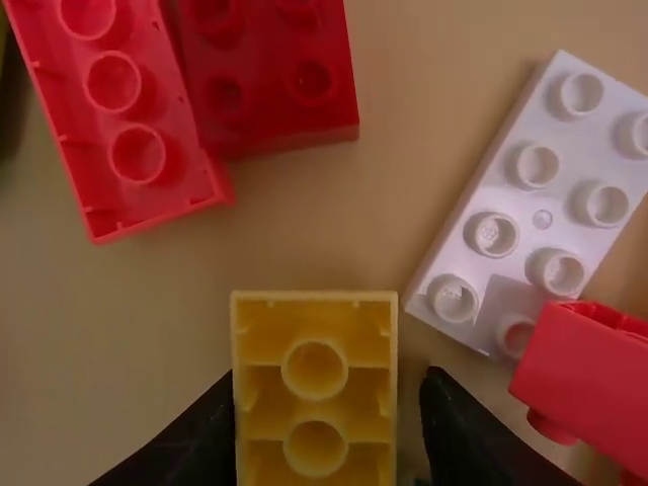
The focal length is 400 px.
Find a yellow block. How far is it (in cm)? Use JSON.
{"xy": [315, 391], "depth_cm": 7.4}
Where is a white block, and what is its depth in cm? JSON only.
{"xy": [547, 203], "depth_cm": 8.6}
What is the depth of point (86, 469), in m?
0.109
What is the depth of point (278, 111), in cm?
7.5
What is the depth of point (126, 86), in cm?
9.0
